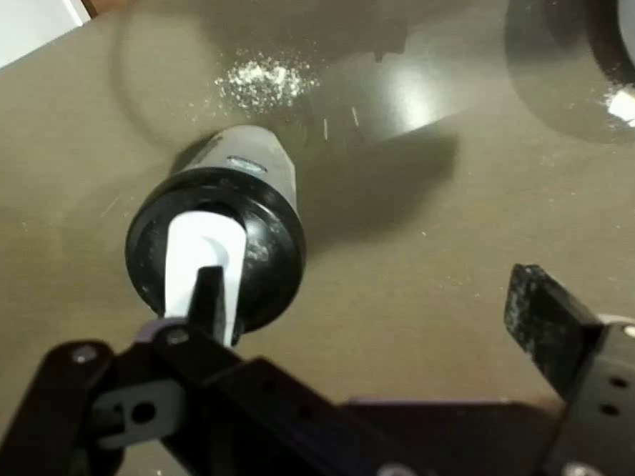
* **estimated 3D distance, the lid seen at column 269, row 263 to pixel column 530, row 41:** 23.6cm
* **far object pixel column 530, row 41 vs the lid seen at column 269, row 263:** Pixel column 530, row 41
* **pixel column 244, row 374 z distance from camera:** 9.4cm
* **more distant of pixel column 94, row 13 / pixel column 218, row 116:** Pixel column 94, row 13
* **pixel column 421, row 325 depth from viewpoint:** 46.0cm
